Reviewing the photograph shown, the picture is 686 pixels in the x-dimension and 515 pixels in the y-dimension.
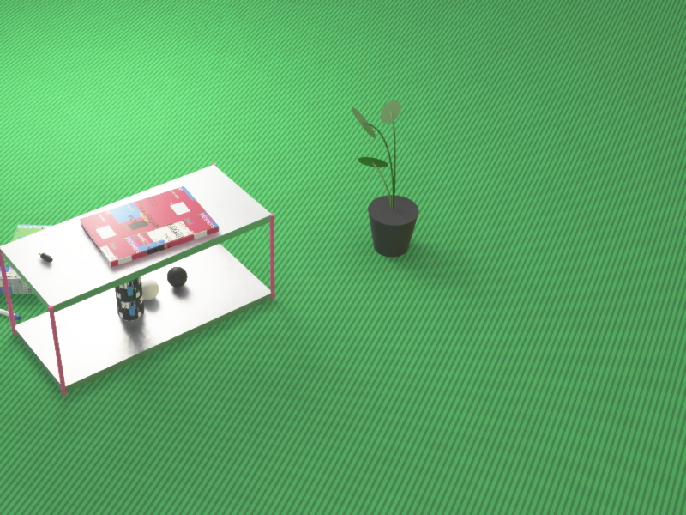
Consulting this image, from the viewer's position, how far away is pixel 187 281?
2582mm

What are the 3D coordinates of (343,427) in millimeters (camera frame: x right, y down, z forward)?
(1, 313, 2296)

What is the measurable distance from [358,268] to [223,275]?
0.29m

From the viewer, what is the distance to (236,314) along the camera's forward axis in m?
2.53

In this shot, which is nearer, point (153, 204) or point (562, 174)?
point (153, 204)

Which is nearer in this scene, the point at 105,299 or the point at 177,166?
the point at 105,299

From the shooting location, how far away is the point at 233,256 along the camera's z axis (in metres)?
2.68

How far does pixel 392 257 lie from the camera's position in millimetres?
2693

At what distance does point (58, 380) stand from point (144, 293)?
10.42 inches

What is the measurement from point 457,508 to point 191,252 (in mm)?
685

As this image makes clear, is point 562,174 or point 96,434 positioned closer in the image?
point 96,434

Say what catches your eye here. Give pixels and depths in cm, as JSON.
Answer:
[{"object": "book", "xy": [147, 226], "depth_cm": 237.9}]

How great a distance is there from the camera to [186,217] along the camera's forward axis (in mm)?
2404

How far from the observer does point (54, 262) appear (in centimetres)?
230.7

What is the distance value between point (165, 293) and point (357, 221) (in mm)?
486

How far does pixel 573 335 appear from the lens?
2.51 metres

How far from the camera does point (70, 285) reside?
2256 millimetres

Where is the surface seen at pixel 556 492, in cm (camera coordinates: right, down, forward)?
(37.5, 41.1, 218.9)
